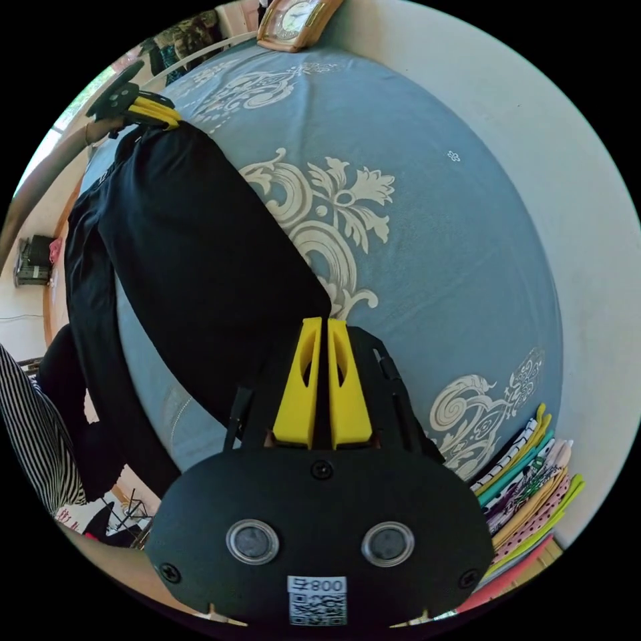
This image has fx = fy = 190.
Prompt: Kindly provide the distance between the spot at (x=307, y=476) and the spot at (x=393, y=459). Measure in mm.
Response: Roughly 26 mm.

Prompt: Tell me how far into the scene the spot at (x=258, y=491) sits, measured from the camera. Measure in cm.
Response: Depth: 3.8 cm.

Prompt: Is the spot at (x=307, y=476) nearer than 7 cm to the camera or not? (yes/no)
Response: yes

